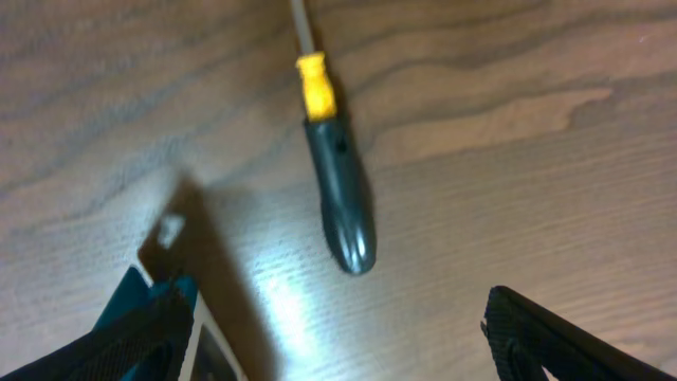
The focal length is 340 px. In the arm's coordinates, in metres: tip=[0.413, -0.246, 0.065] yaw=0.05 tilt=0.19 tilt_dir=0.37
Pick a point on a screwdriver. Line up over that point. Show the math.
Screwdriver: pixel (342, 180)
Going straight down, the gripper lands at: (307, 207)
Offset right in the image ≈ 0.013 m
Offset up in the image ≈ 0.018 m
Image right, in the arm's axes = (cos(yaw), sin(yaw)) = (cos(0.05), sin(0.05)) = (0.999, 0.050)
Image up, in the arm's axes = (-sin(yaw), cos(yaw)) = (-0.050, 0.999)
Move = offset right × image right + offset up × image up = 0.013 × (0.999, 0.050) + 0.018 × (-0.050, 0.999) = (0.012, 0.019) m
Goal = tip + move = (0.413, -0.246) + (0.012, 0.019) = (0.425, -0.227) m
Distance to move = √(0.012² + 0.019²) = 0.022 m
Lined up before moving (within 0.02 m)? 0.022 ≥ 0.02, so no
